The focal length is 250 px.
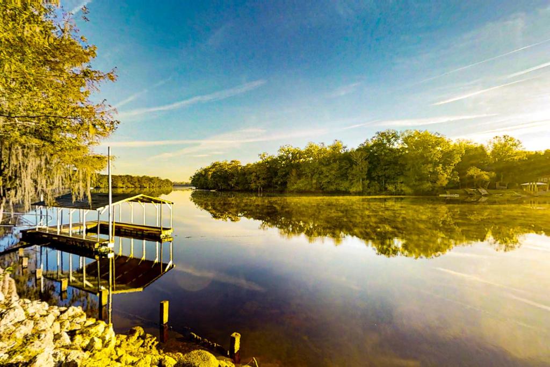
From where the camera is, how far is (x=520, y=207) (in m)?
31.5

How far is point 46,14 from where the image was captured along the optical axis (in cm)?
963

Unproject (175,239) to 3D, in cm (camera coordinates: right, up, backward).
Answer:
(-742, -422, -1842)

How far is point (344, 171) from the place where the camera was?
6694 centimetres

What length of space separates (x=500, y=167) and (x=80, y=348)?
74.6 metres

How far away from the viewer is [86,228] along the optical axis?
1886cm

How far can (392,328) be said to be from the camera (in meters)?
7.24

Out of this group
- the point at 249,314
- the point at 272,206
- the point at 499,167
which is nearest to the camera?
the point at 249,314

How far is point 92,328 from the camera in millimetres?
5844

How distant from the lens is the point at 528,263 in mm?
12375

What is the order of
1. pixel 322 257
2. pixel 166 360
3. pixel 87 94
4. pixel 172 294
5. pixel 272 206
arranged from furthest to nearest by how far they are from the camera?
1. pixel 272 206
2. pixel 322 257
3. pixel 87 94
4. pixel 172 294
5. pixel 166 360

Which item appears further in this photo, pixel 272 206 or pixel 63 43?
pixel 272 206

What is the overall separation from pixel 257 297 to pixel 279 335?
2448 millimetres

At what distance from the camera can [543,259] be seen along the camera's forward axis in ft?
42.0

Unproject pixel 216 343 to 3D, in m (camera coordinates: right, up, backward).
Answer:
(-1.55, -4.23, -6.50)

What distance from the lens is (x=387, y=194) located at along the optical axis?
199ft

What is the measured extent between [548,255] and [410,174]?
153 ft

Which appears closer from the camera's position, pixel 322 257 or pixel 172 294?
pixel 172 294

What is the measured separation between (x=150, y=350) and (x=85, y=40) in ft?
43.6

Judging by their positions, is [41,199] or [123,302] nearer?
[123,302]

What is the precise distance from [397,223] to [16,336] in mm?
24636

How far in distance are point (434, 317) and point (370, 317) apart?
2027mm

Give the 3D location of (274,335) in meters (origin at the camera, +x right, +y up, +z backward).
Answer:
(-0.02, -4.27, -6.91)
